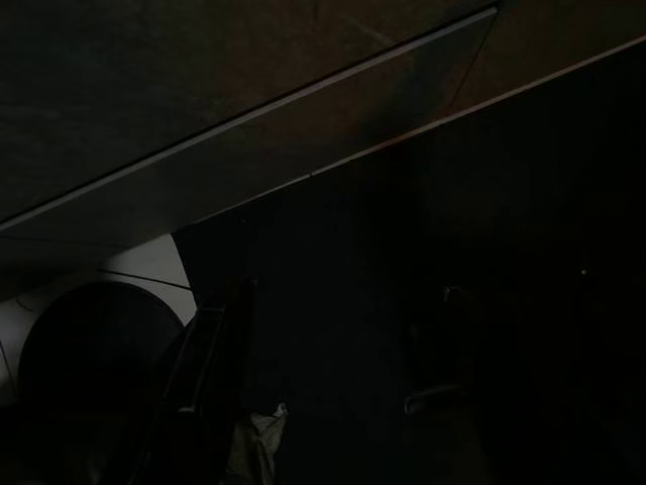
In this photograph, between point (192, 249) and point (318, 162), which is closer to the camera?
point (318, 162)

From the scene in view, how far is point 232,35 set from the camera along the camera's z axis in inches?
9.60

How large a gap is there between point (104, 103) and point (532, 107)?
608 mm

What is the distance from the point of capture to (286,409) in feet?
2.142

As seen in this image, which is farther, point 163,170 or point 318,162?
point 318,162

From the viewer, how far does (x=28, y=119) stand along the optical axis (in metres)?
0.252

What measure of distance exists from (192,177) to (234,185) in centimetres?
9.8

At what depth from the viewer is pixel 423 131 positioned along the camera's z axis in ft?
2.130

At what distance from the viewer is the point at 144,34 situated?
8.58 inches

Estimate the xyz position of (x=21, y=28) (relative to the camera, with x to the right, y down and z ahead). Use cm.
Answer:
(-14.0, -9.8, 18.9)

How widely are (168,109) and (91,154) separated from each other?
0.077m

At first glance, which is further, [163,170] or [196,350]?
[163,170]

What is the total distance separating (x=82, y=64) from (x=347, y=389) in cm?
56.1

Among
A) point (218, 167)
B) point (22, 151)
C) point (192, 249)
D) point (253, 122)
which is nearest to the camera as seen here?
point (22, 151)

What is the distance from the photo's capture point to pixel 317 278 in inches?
25.93

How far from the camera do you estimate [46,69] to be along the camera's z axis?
0.218m

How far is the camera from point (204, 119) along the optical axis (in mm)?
329

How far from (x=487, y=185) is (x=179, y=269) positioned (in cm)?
51.9

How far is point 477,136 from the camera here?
25.23 inches

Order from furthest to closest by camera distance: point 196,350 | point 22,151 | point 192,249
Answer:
point 192,249 > point 22,151 > point 196,350

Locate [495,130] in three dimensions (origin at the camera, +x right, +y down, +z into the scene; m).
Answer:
(0.267, -0.174, 0.638)

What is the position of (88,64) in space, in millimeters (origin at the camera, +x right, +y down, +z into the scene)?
(-130, -98, 224)

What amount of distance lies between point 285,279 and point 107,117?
0.422 meters
